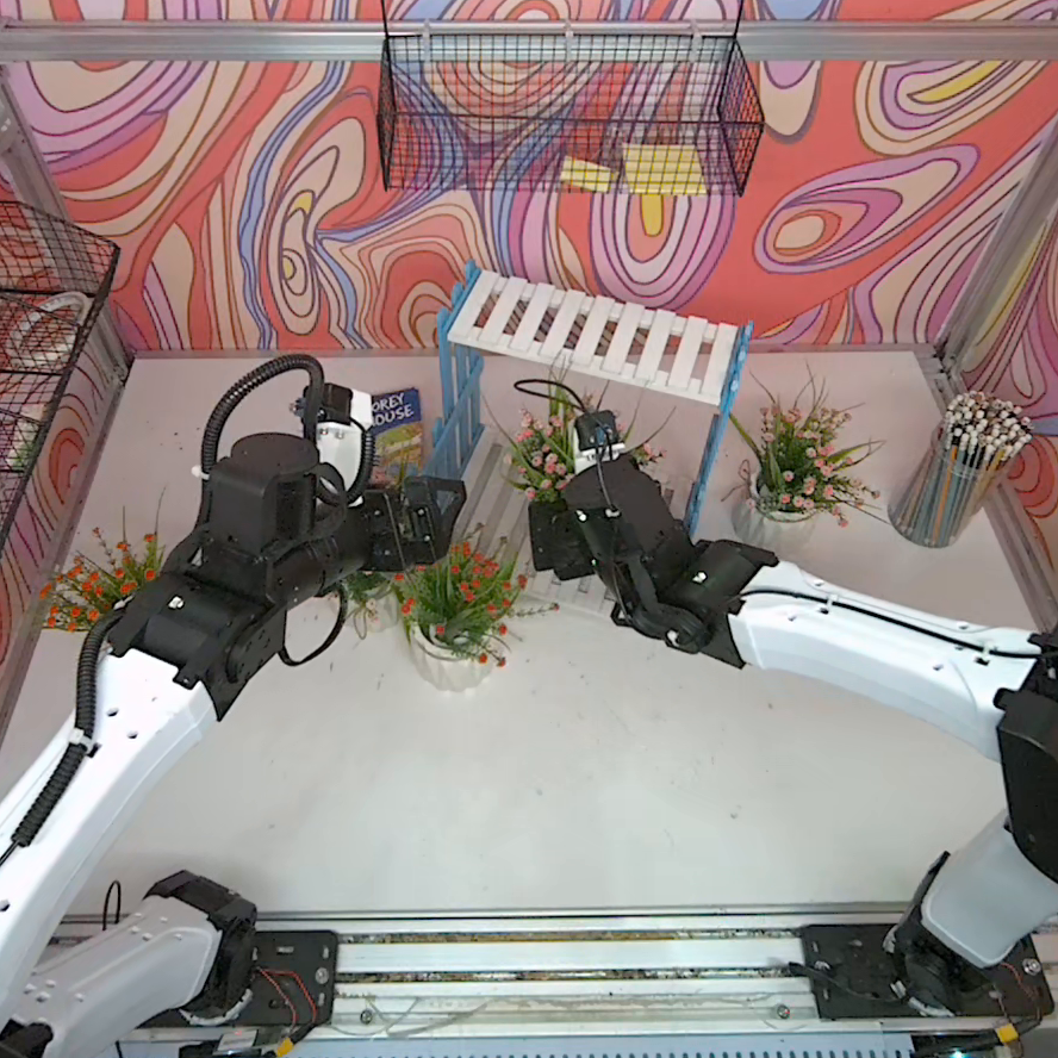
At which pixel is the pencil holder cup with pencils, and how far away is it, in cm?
(971, 439), 90.3 cm
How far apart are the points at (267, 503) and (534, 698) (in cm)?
47.7
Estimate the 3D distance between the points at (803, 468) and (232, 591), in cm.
61.0
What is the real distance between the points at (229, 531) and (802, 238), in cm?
88.1
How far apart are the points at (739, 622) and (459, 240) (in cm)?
69.9
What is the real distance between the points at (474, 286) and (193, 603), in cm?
48.5
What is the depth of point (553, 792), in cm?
85.0
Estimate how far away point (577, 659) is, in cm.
93.7
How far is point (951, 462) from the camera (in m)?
0.936
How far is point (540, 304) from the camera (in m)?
0.896
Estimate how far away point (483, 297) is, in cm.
89.8
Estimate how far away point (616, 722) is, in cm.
89.5
